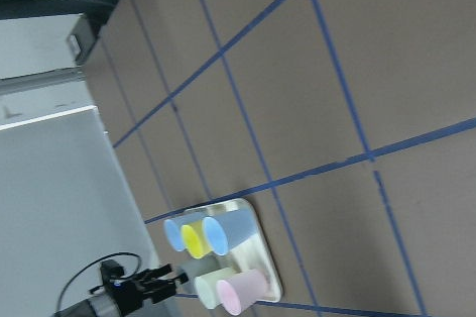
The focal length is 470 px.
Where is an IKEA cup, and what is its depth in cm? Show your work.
Location: (238, 291)
Edges: (220, 301), (266, 278)
Size in pixels = sqrt((266 - 220)^2 + (301 - 278)^2) = 51 px
Physical size ≈ 10.2 cm
Depth = focal length * physical size / size in pixels = 470 * 10.2 / 51 = 94.0 cm
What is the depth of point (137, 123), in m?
1.20
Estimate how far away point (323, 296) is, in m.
0.82
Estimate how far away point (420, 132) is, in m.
0.55
